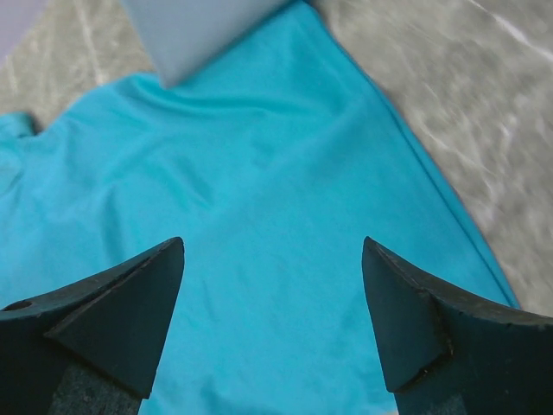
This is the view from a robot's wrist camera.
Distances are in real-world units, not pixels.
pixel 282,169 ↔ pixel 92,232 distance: 9.7 inches
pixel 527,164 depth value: 9.5 inches
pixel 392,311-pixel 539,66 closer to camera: pixel 392,311
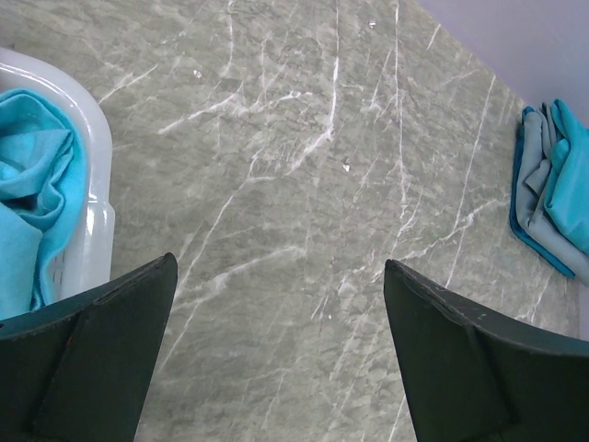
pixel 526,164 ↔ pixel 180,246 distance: 21.7 inches
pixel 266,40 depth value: 14.0 inches
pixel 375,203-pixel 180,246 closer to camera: pixel 180,246
